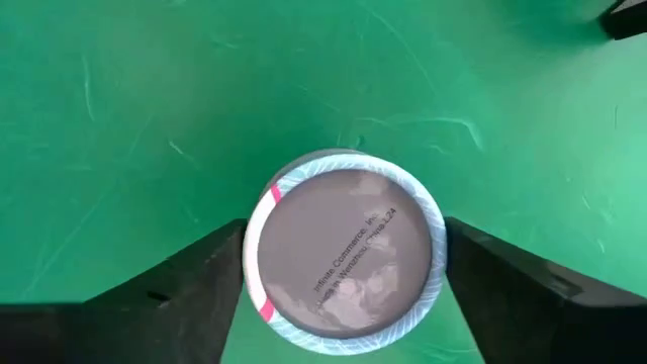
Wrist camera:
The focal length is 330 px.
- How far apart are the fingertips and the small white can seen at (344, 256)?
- I estimate 1.3 centimetres.
